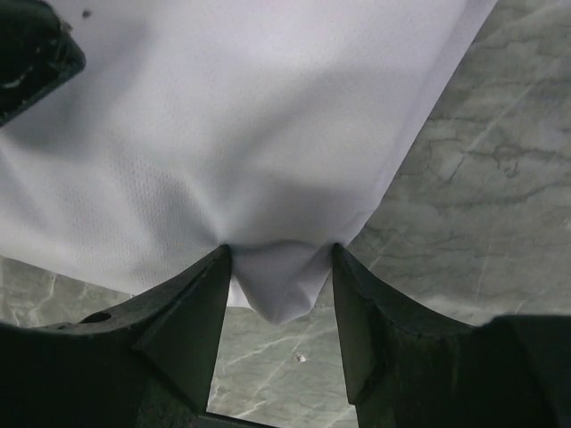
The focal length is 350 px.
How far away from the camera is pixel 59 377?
0.047 meters

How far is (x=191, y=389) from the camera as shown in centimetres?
9.4

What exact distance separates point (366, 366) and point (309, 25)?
10.1 centimetres

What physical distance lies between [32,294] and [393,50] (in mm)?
220

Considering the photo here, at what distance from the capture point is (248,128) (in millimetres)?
131

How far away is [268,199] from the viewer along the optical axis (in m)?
0.142

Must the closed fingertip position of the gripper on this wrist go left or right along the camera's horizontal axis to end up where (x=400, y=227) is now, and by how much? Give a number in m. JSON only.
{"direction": "right", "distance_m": 0.048}

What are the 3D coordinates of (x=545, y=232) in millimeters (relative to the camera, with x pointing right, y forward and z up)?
(95, 131, -8)

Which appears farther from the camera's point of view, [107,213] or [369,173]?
[107,213]

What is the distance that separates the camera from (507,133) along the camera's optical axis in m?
0.115

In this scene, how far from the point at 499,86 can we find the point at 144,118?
12.4 cm

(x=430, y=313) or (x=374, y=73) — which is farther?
(x=374, y=73)

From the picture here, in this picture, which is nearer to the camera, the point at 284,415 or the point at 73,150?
the point at 73,150

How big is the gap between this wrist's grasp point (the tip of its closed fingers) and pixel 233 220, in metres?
0.025

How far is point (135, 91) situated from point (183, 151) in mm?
28

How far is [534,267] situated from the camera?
0.139 m

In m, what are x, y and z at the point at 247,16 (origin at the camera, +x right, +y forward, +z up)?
(-0.015, 0.114, 0.064)

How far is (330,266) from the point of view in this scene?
6.16 inches

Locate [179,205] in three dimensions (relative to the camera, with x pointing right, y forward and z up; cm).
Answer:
(-4.8, 15.0, 0.3)

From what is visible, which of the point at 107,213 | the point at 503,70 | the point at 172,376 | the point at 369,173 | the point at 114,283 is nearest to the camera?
the point at 172,376

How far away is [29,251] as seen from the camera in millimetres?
173

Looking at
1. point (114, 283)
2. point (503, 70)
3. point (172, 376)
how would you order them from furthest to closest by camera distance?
point (114, 283), point (503, 70), point (172, 376)

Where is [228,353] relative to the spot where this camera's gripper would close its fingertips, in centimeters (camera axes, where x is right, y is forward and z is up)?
(-3.0, 4.6, -6.0)

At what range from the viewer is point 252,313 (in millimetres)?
176

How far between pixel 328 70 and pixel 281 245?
0.073 meters

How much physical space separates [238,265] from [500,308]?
11.7 cm

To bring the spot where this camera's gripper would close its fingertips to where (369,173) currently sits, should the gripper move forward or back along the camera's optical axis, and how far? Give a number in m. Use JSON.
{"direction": "back", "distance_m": 0.019}
